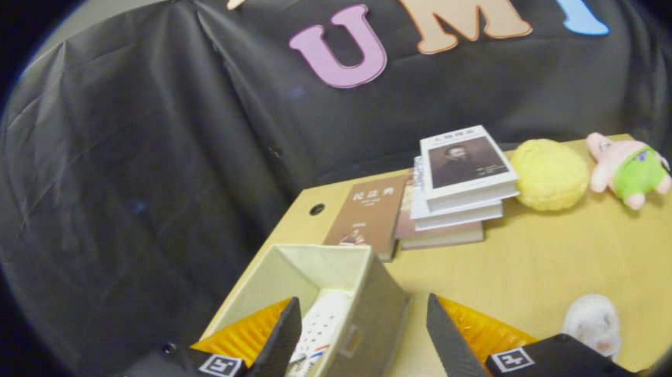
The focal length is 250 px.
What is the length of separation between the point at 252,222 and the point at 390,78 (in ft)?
2.58

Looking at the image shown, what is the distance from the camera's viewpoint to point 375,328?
26.2 cm

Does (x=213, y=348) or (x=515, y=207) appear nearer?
(x=213, y=348)

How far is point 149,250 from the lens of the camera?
2.060 ft

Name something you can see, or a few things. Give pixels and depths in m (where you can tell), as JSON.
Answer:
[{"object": "yellow plush ball", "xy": [548, 175], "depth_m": 0.327}, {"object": "brown book", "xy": [367, 215], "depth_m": 0.575}, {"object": "table", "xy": [559, 265], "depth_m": 0.264}, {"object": "white fluffy toy", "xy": [594, 322]}, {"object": "storage box", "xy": [359, 318], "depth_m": 0.238}, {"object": "pink starfish plush", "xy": [629, 168]}]

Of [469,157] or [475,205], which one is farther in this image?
[469,157]

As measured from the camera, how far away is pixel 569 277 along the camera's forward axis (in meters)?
0.24

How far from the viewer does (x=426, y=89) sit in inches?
27.45

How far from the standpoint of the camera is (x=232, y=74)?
0.89 metres

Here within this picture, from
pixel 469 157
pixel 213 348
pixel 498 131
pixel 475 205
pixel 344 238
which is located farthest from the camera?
pixel 498 131

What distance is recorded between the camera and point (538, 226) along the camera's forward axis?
345 millimetres

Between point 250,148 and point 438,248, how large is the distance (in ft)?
2.65

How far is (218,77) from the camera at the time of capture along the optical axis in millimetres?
849

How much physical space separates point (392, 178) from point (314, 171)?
0.50m

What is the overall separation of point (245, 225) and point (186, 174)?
0.33 metres

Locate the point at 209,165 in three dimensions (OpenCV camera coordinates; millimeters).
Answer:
(-470, -102, 852)

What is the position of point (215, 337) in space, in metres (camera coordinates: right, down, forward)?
(-0.058, 0.075, 0.086)

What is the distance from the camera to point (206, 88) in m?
0.83
